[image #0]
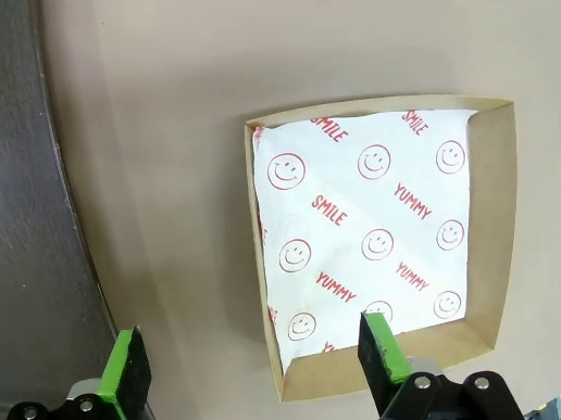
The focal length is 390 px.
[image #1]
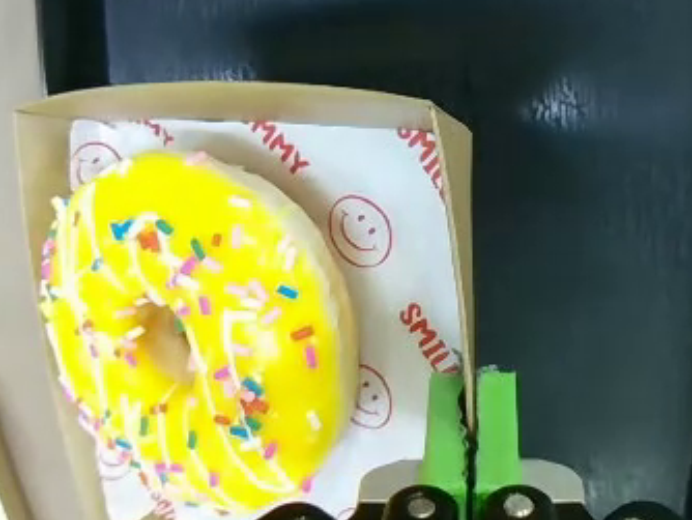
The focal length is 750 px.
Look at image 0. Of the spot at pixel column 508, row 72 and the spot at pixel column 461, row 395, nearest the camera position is the spot at pixel column 461, row 395.
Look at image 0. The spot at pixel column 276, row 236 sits 194 mm from the camera.
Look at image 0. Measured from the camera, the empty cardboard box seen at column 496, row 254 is 202 mm away.
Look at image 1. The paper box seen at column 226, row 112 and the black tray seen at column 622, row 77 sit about 166 mm from each other.
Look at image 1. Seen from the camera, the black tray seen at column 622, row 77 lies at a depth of 263 mm.
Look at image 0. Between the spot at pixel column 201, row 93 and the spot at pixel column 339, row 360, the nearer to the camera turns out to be the spot at pixel column 201, row 93.
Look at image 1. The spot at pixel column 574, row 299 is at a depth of 297 mm.
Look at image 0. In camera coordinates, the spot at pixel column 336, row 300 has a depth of 213 mm.
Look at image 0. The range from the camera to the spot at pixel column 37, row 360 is 199 mm.
